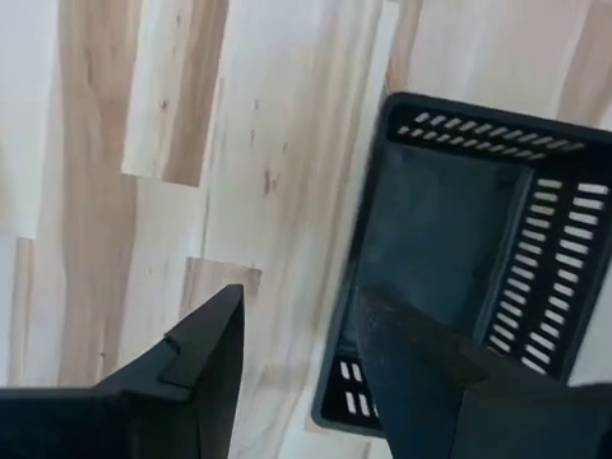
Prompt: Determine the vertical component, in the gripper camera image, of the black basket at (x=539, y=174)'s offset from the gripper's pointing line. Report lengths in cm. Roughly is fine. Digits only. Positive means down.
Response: -1

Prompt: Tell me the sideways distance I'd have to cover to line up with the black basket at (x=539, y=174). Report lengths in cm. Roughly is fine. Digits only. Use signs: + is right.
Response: 13

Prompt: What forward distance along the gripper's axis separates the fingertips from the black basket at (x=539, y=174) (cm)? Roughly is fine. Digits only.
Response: 12

